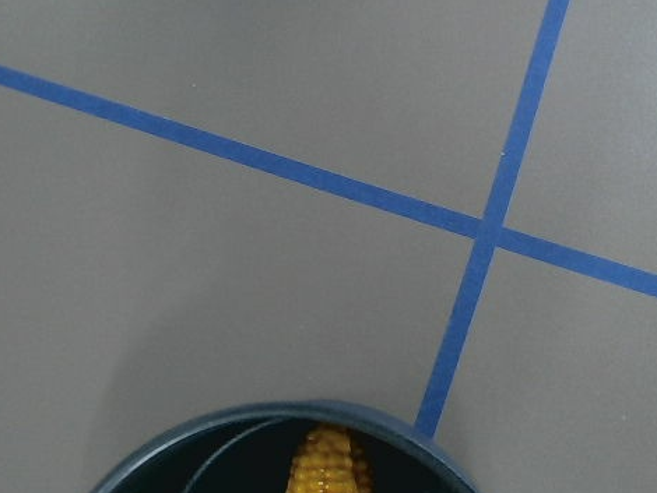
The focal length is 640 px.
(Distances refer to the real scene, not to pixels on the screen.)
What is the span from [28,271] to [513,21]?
0.890 ft

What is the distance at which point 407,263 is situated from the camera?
0.999 ft

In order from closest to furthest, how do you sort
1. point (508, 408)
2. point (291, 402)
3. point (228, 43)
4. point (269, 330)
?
point (291, 402) < point (508, 408) < point (269, 330) < point (228, 43)

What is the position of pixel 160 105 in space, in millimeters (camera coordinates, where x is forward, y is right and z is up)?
(333, -86, 72)

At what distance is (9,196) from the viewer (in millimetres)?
337

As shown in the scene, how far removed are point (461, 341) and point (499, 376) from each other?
23 millimetres

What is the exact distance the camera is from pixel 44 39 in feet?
1.141

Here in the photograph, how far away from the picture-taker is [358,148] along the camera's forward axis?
0.316 metres

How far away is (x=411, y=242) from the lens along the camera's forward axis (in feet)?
1.003

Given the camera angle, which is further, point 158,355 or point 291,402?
point 158,355

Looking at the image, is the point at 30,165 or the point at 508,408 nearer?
the point at 508,408

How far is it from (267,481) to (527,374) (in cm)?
12.7

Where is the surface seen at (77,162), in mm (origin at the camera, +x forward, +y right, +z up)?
(335, -127, 43)

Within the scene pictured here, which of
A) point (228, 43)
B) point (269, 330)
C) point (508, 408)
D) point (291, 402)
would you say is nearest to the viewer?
point (291, 402)

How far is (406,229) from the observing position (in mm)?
307

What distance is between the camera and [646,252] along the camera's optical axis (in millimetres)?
290

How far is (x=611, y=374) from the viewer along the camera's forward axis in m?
0.285

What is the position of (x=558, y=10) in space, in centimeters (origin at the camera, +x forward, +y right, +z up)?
(31.2, 11.4, 11.7)

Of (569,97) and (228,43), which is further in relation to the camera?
(228,43)

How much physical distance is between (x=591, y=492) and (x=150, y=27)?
1.023 feet

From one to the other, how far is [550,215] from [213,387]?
17.8 centimetres

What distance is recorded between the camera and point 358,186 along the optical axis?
313 millimetres

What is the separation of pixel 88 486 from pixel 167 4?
243mm
